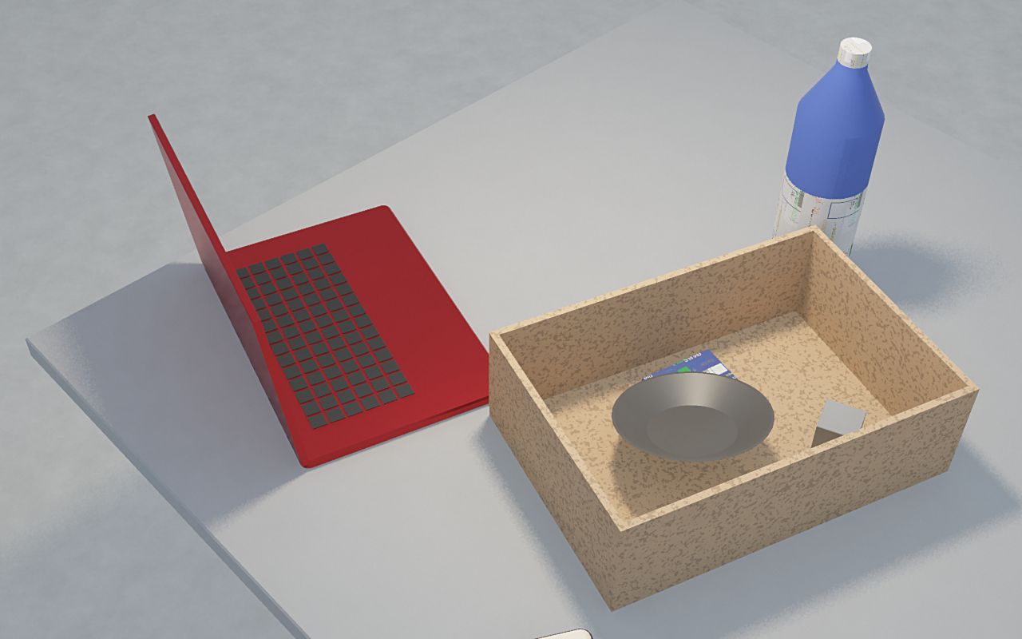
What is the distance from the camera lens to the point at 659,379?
1.291 m

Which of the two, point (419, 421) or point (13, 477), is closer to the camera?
point (419, 421)

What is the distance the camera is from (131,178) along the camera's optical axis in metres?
2.674

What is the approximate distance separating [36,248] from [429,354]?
144.3 cm

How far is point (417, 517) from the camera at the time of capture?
1.219 metres

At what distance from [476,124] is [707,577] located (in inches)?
29.17

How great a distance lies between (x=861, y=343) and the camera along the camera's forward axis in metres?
1.326

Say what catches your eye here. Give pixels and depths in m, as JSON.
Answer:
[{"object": "laptop", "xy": [342, 327], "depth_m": 1.386}]

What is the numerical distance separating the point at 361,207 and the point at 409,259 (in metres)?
0.128

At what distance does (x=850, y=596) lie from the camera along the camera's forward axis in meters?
1.161

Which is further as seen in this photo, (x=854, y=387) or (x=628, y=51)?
(x=628, y=51)

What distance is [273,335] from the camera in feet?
4.515

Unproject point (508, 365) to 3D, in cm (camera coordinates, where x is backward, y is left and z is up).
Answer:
(-120.6, 0.3, -4.3)

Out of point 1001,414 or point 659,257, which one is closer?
point 1001,414

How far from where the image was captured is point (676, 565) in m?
1.144

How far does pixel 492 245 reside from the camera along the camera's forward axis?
1504 millimetres

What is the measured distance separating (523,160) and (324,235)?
0.285 m

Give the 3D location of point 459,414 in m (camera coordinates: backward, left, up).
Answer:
(-1.314, 0.053, -0.098)
